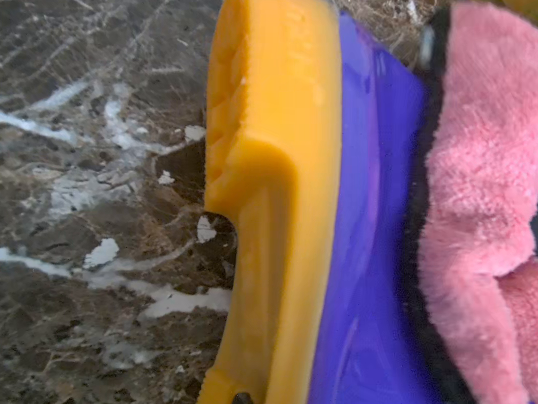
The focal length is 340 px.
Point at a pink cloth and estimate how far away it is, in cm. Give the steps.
Position in the image: (524, 144)
Endpoints: (516, 15), (528, 401)
Apparent span = sqrt((528 - 516)^2 + (401 - 15)^2) = 386 px
Physical span: about 14.4 cm
Distance = focal length * physical span / apparent span = 340 * 14.4 / 386 = 12.7 cm
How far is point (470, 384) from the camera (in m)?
0.118
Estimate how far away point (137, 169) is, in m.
0.134
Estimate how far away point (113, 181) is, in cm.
12.9
